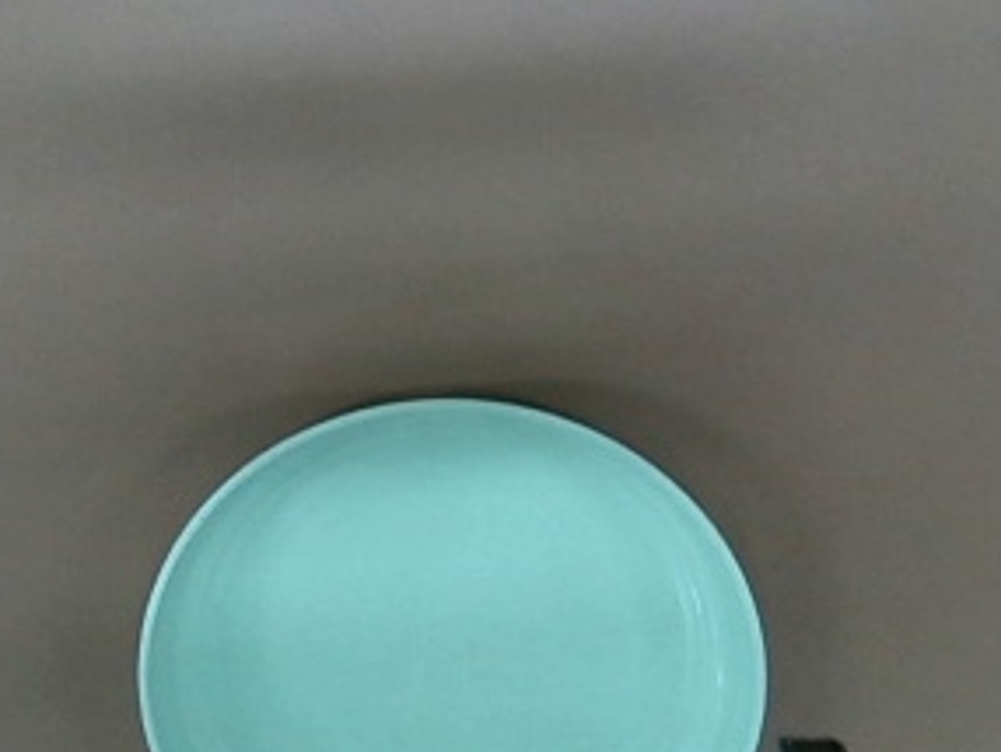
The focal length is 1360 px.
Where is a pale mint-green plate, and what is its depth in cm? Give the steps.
Position in the image: (456, 641)
Opposite edges: (141, 676), (764, 676)
Size in the image = 764 - 141 = 623 px
True size ~ 19.7 cm
Depth = focal length * true size / size in the image = 1360 * 19.7 / 623 = 43.0 cm
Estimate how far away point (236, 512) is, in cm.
42.3
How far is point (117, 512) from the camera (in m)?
0.442
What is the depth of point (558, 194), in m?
0.414
